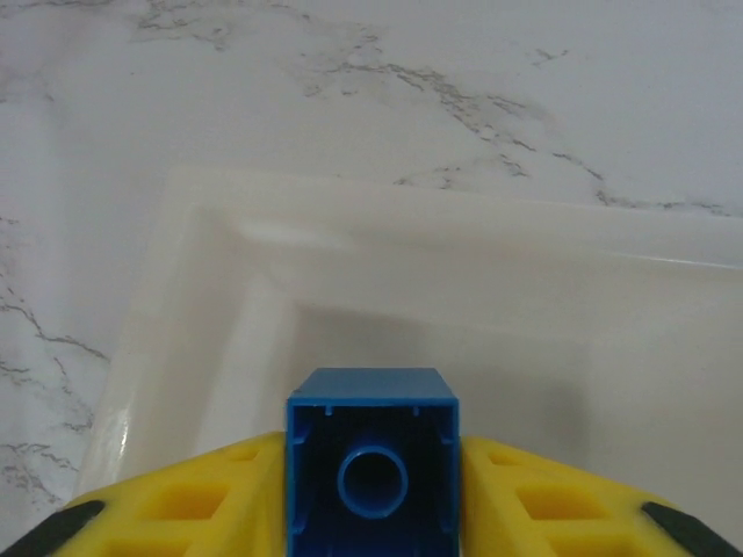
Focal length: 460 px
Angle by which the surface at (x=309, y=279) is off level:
1°
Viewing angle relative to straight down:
17°
